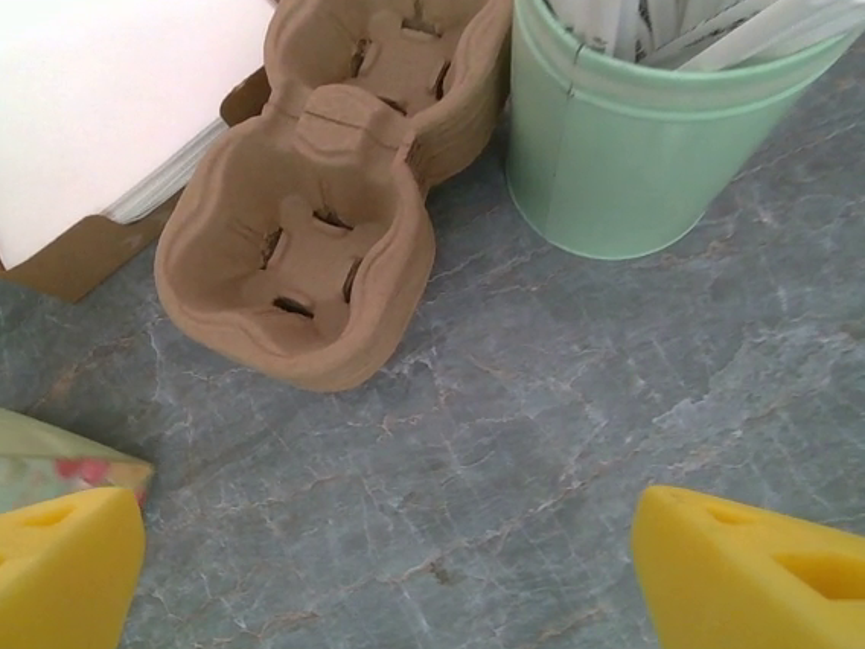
Q1. For alignment with the flowered bag located at x=28, y=453, is a left correction of the hand required? Write 1 for yes and 0 for no.
A1. 1

Q2. For alignment with the brown pulp cup carrier located at x=332, y=217, would you move the gripper left or right?
A2. Left for the brown pulp cup carrier located at x=332, y=217.

Q3. Compute the distance along the gripper's forward axis from the finger tips to the flowered bag located at x=28, y=453.
A3. Something like 11.6 cm.

Q4. Along the viewing direction, how far away is the brown pulp cup carrier located at x=332, y=217?
A4. The brown pulp cup carrier located at x=332, y=217 sits about 28.2 cm away.

